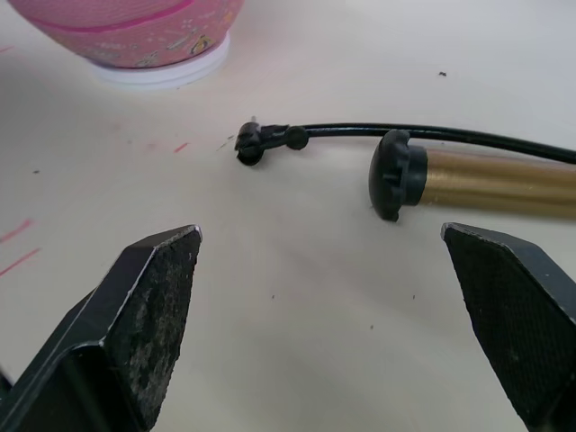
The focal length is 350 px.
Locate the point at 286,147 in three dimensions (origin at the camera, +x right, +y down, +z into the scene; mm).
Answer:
(-4, -45, 241)

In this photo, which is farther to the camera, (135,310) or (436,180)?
(436,180)

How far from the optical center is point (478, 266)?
0.277 feet

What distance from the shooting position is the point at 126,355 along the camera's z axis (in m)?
0.060

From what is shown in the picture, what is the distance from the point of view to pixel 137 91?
301mm

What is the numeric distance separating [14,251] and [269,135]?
0.519ft

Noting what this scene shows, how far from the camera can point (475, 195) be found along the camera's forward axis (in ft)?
0.588

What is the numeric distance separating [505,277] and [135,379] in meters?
0.076

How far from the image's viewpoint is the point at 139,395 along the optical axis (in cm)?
6.3

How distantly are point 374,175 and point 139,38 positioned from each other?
18.6 cm

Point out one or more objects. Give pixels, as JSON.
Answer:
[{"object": "needle", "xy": [254, 120]}]

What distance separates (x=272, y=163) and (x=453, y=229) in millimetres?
151

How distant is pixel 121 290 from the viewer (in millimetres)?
63

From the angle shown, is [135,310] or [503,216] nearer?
[135,310]

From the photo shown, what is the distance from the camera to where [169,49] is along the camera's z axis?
0.857ft

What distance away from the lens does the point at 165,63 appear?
28.2 centimetres

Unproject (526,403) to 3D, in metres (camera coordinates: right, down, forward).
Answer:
(0.045, 0.037, 0.067)

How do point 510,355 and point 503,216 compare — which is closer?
point 510,355
